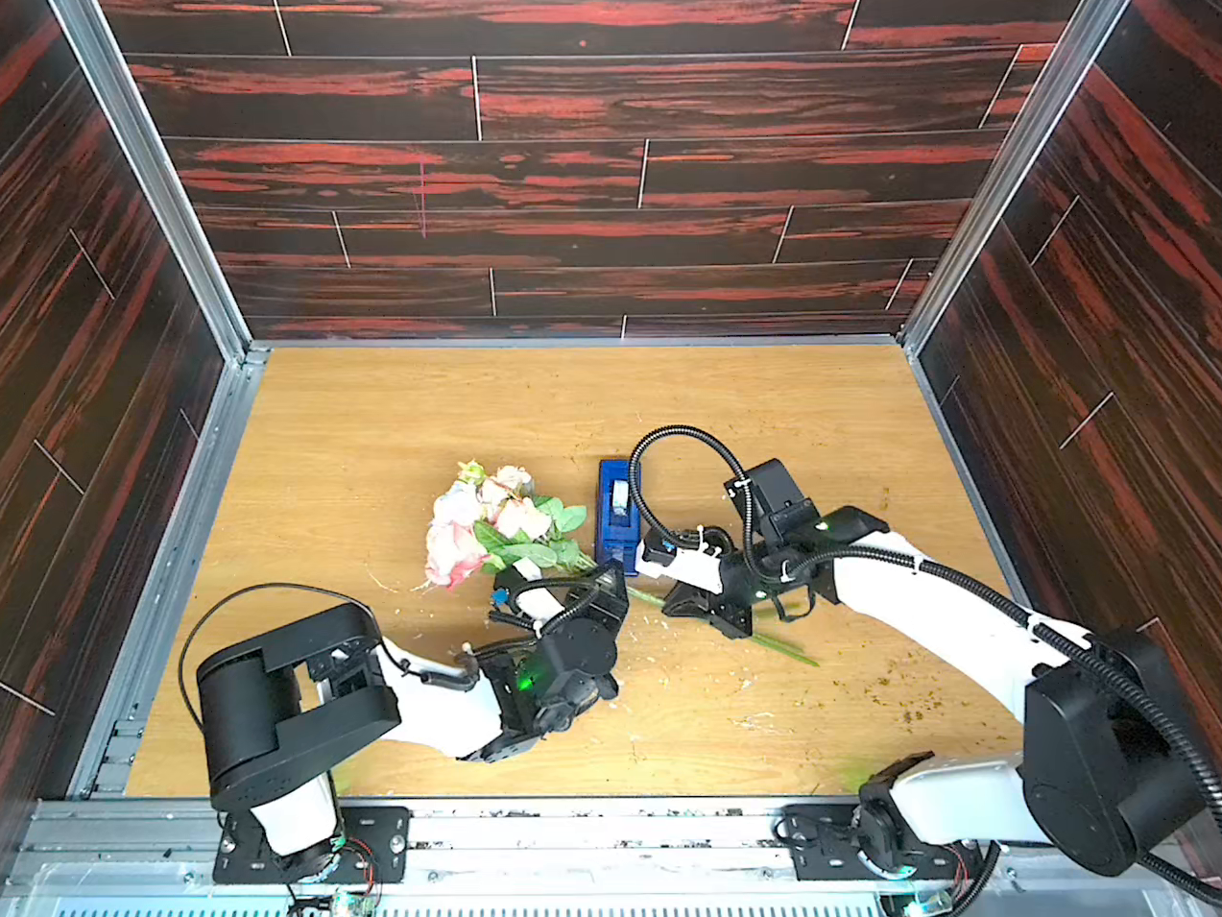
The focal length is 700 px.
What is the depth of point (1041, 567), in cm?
94.1
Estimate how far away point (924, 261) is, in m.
1.12
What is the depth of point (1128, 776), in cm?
42.0
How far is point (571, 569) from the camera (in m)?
0.81
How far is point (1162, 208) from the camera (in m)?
0.75
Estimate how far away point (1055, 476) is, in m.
0.90
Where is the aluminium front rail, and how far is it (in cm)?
(638, 864), 74.4 cm
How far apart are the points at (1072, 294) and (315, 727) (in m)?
0.98
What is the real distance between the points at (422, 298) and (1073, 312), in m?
0.91
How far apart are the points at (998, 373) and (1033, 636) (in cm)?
67.6
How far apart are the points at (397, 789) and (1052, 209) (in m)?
1.08
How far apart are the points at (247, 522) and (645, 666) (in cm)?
58.8
